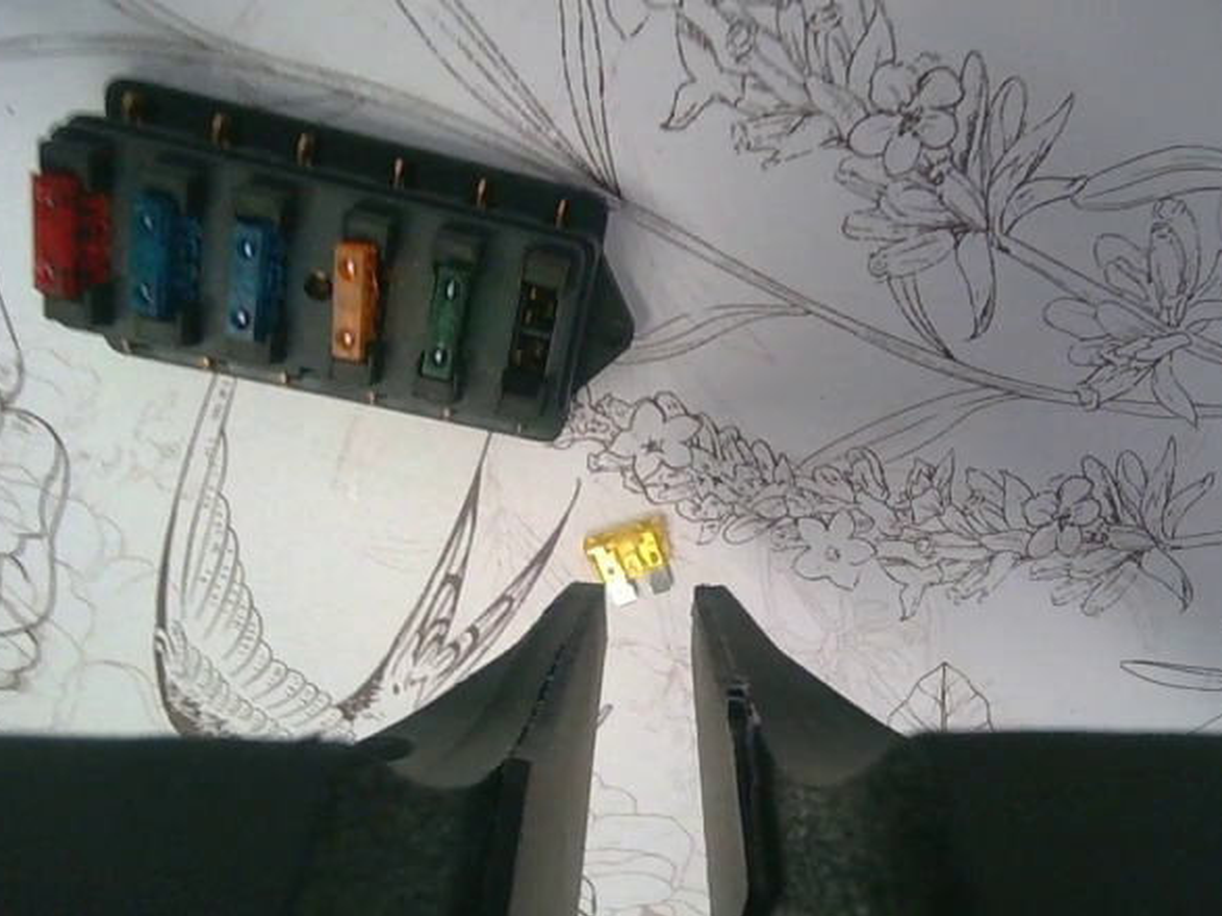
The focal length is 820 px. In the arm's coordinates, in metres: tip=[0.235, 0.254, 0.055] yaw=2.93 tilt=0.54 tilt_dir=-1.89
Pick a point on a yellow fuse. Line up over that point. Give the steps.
Yellow fuse: at (633, 552)
Spot straight below the gripper: (624, 514)
Error right in the image ≈ 0.002 m
Error up in the image ≈ -0.010 m
Image right, in the arm's axes = (cos(yaw), sin(yaw)) = (cos(2.93), sin(2.93)) = (-0.978, 0.210)
Image up, in the arm's axes = (-sin(yaw), cos(yaw)) = (-0.210, -0.978)
Move = error right * image right + error up * image up = 0.002 * (-0.978, 0.210) + (-0.010) * (-0.210, -0.978) = (0.000, 0.010) m
Target = tip + move = (0.235, 0.254) + (0.000, 0.010) = (0.235, 0.264) m
Distance to move = sqrt(0.000^2 + 0.010^2) = 0.010 m
Lined up already (within 0.02 m)? 0.010 < 0.02, so yes
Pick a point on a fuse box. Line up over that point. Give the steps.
Fuse box: at (230, 238)
Spot straight below the gripper: (624, 514)
Error right in the image ≈ -0.067 m
Error up in the image ≈ 0.064 m
Image right, in the arm's axes = (cos(yaw), sin(yaw)) = (cos(2.93), sin(2.93)) = (-0.978, 0.210)
Image up, in the arm's axes = (-sin(yaw), cos(yaw)) = (-0.210, -0.978)
Move = error right * image right + error up * image up = -0.067 * (-0.978, 0.210) + 0.064 * (-0.210, -0.978) = (0.052, -0.077) m
Target = tip + move = (0.235, 0.254) + (0.052, -0.077) = (0.287, 0.177) m
Distance to move = sqrt(0.052^2 + (-0.077)^2) = 0.093 m
Lined up already (within 0.02 m)? 0.093 >= 0.02, so no
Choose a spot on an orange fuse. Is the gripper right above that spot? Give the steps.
Orange fuse: at (354, 259)
Spot straight below the gripper: (624, 514)
Error right in the image ≈ -0.044 m
Error up in the image ≈ 0.060 m
Image right, in the arm's axes = (cos(yaw), sin(yaw)) = (cos(2.93), sin(2.93)) = (-0.978, 0.210)
Image up, in the arm's axes = (-sin(yaw), cos(yaw)) = (-0.210, -0.978)
Move = error right * image right + error up * image up = -0.044 * (-0.978, 0.210) + 0.060 * (-0.210, -0.978) = (0.030, -0.068) m
Target = tip + move = (0.235, 0.254) + (0.030, -0.068) = (0.265, 0.186) m
Distance to move = sqrt(0.030^2 + (-0.068)^2) = 0.074 m
Lined up (within 0.02 m)? 0.074 >= 0.02, so no
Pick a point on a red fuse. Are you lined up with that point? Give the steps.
Red fuse: at (73, 238)
Spot straight below the gripper: (624, 514)
Error right in the image ≈ -0.090 m
Error up in the image ≈ 0.065 m
Image right, in the arm's axes = (cos(yaw), sin(yaw)) = (cos(2.93), sin(2.93)) = (-0.978, 0.210)
Image up, in the arm's axes = (-sin(yaw), cos(yaw)) = (-0.210, -0.978)
Move = error right * image right + error up * image up = -0.090 * (-0.978, 0.210) + 0.065 * (-0.210, -0.978) = (0.074, -0.082) m
Target = tip + move = (0.235, 0.254) + (0.074, -0.082) = (0.309, 0.172) m
Distance to move = sqrt(0.074^2 + (-0.082)^2) = 0.110 m
Lined up (within 0.02 m)? 0.110 >= 0.02, so no
